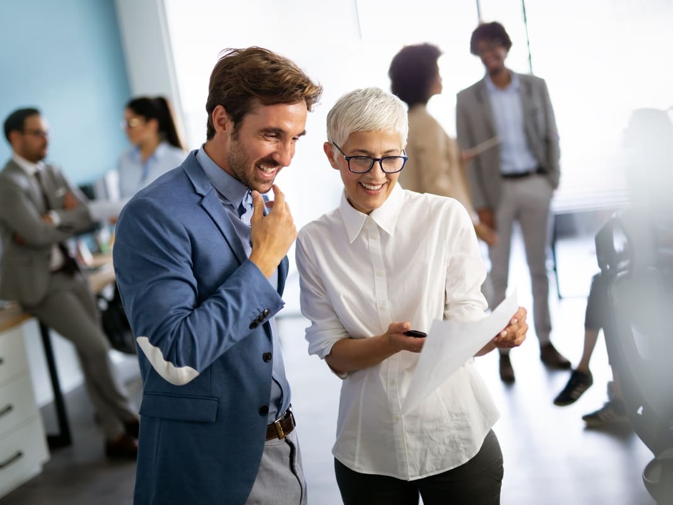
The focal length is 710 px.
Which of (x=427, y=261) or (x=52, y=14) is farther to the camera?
(x=52, y=14)

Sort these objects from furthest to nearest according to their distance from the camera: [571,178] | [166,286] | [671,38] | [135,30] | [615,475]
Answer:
[135,30], [571,178], [671,38], [615,475], [166,286]

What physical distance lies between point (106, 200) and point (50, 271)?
148cm

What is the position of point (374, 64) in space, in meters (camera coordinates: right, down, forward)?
(0.26, -1.31, 4.97)

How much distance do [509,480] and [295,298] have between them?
3.13 meters

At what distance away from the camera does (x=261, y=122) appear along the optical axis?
1369 mm

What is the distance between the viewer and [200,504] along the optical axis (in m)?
1.42

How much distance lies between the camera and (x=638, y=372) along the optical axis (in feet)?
6.58

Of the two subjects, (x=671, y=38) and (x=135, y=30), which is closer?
(x=671, y=38)

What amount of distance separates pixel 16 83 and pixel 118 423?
2.36 metres

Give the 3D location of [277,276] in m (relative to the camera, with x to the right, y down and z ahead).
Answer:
(-0.12, 0.05, 1.49)

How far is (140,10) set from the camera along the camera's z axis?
559 cm

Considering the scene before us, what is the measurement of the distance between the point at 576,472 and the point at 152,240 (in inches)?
91.6

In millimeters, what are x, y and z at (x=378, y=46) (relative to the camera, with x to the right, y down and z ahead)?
(289, -1427, 4937)

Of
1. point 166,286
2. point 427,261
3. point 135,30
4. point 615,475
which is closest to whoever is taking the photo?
point 166,286

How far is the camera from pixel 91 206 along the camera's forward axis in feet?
12.7

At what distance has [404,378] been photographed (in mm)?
1512

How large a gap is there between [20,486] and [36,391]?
115 centimetres

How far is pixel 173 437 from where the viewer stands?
4.56 feet

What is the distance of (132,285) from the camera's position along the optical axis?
1280 millimetres

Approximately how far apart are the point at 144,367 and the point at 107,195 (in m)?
3.97

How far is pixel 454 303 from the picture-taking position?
59.5 inches

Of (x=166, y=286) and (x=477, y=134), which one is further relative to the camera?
(x=477, y=134)
